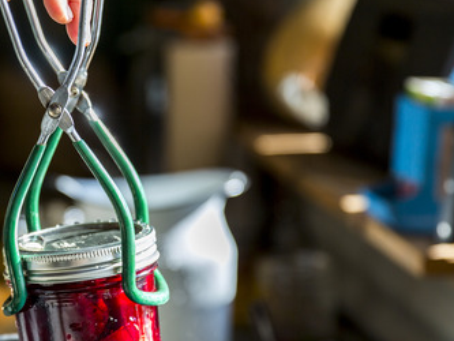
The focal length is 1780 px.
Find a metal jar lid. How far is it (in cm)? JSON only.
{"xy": [82, 251], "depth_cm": 89.8}
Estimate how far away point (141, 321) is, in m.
0.931
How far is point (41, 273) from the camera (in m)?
0.903
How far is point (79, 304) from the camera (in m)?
0.914
